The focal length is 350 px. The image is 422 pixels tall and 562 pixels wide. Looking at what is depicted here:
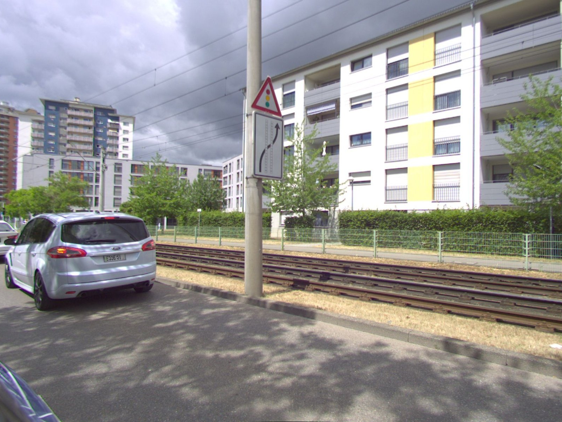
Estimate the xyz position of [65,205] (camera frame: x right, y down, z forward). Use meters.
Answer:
(-31.87, -0.73, 53.39)

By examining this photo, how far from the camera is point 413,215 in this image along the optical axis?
17967 mm

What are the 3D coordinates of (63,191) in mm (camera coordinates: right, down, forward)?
(-34483, -3049, 57042)

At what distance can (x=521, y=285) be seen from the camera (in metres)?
8.89

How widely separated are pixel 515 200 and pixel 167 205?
25.7m

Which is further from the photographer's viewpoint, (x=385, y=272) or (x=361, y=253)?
(x=361, y=253)

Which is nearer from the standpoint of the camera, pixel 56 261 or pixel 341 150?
pixel 56 261

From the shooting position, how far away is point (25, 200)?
2533 inches

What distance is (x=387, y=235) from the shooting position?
61.4 ft

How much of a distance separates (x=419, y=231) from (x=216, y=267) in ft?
34.8

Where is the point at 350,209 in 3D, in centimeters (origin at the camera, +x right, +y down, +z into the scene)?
(420, -10, 2095)

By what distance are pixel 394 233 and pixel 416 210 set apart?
4554mm

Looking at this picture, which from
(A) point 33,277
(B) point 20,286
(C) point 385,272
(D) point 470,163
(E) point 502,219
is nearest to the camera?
(A) point 33,277

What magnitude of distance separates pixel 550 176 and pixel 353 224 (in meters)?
9.51

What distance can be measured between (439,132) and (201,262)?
53.8 ft

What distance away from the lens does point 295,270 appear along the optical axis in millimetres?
12076

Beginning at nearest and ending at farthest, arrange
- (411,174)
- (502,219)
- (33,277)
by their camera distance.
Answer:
(33,277)
(502,219)
(411,174)

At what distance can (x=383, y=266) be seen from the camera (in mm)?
11727

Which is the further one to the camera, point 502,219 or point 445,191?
point 445,191

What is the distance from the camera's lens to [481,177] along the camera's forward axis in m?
19.9

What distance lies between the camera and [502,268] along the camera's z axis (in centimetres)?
1056

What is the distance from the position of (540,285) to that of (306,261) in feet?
25.1

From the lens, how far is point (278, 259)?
49.2ft
